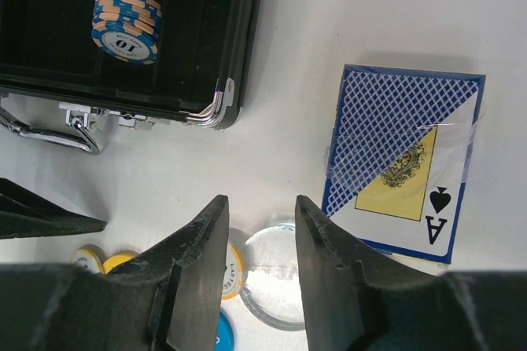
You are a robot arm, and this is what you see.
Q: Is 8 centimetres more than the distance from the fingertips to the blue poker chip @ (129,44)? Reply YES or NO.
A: NO
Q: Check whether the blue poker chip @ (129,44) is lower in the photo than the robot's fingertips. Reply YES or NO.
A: NO
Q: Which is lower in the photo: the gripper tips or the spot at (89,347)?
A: the spot at (89,347)
